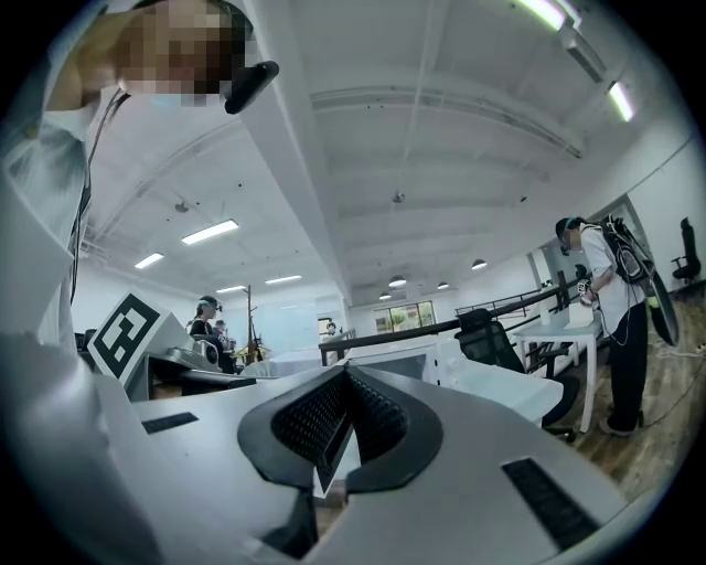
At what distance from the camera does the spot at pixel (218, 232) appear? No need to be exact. Approx. 215 cm.
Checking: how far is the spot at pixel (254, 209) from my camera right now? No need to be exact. Approx. 285 cm.
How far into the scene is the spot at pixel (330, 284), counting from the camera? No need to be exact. Approx. 569 cm.
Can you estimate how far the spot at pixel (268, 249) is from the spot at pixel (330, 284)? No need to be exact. Approx. 231 cm.
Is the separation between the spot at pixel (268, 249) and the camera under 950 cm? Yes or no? Yes.
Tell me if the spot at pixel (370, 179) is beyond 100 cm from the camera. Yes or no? Yes.
